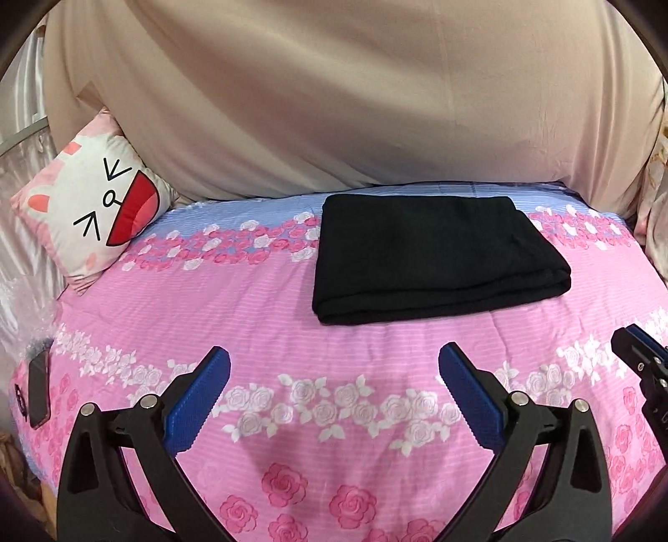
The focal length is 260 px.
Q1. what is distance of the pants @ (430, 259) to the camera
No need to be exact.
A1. 26 centimeters

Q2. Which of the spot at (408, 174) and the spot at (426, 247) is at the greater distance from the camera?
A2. The spot at (408, 174)

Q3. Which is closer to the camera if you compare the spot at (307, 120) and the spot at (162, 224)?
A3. The spot at (307, 120)

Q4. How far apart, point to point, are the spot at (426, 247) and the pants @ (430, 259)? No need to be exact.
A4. 2 centimeters

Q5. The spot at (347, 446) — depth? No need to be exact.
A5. 17 centimeters

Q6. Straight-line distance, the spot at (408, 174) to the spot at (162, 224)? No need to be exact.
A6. 58 centimeters

